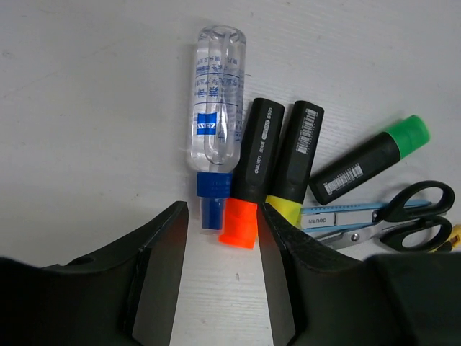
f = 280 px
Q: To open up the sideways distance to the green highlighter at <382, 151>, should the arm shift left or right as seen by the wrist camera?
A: left
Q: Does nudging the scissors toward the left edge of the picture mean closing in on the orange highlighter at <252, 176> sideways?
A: yes
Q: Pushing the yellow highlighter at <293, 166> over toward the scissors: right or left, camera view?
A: right
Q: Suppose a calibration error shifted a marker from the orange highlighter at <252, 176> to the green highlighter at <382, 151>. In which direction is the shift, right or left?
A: right
